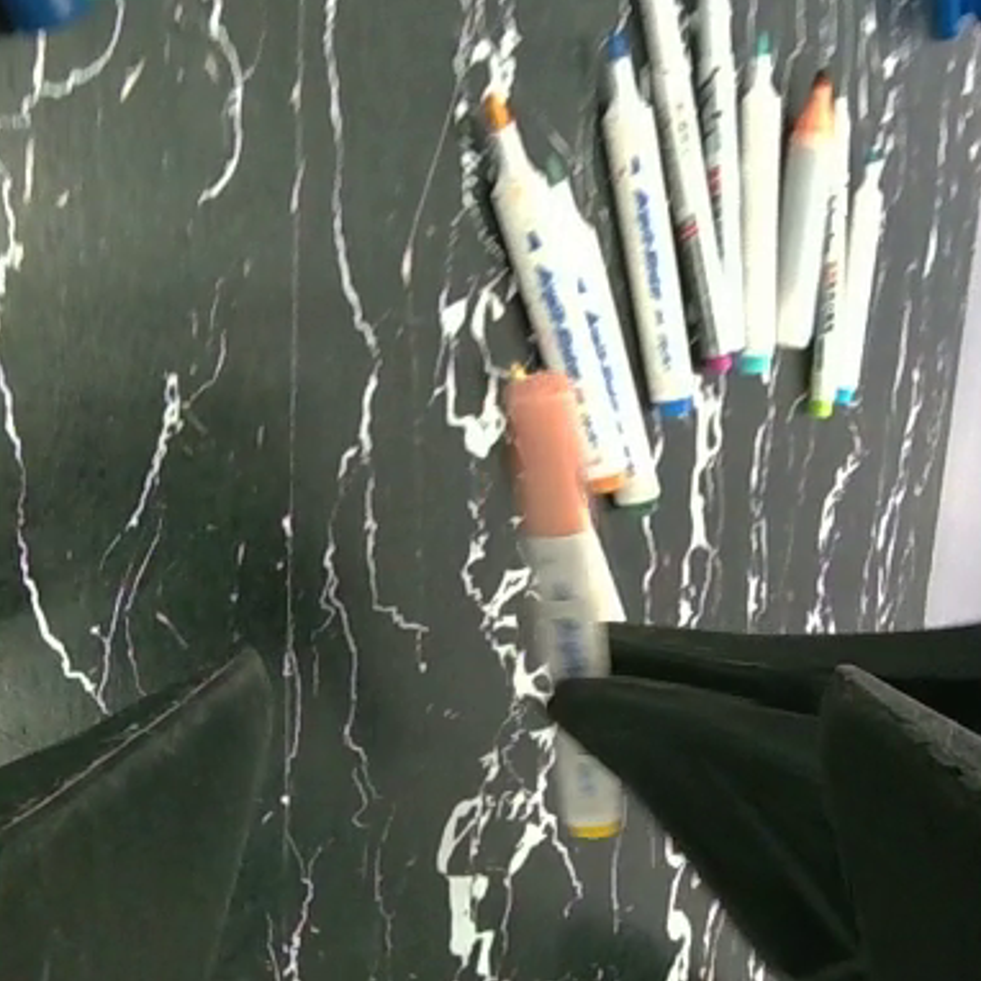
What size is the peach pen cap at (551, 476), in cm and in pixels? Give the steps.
Actual size ≈ 3.0 cm
Edge pixels: (537, 376), (560, 534)
Apparent size = √((560 - 537)² + (534 - 376)²) = 160 px
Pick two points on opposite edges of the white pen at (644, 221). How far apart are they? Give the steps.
Actual size ≈ 11.0 cm
Edge pixels: (613, 34), (677, 414)
Apparent size = √((677 - 613)² + (414 - 34)²) = 385 px
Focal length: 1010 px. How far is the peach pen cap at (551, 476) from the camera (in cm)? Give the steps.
Depth = focal length × actual size / apparent size = 1010 × 3.0 / 160 = 18.9 cm
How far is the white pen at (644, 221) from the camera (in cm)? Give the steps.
Depth = focal length × actual size / apparent size = 1010 × 11.0 / 385 = 28.9 cm
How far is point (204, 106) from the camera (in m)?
0.170
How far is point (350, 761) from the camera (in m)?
0.228
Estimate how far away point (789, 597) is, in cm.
46.5
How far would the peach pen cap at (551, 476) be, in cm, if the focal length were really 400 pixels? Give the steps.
Depth = focal length × actual size / apparent size = 400 × 3.0 / 160 = 7.5 cm
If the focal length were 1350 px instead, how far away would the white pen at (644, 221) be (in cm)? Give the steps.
Depth = focal length × actual size / apparent size = 1350 × 11.0 / 385 = 38.6 cm
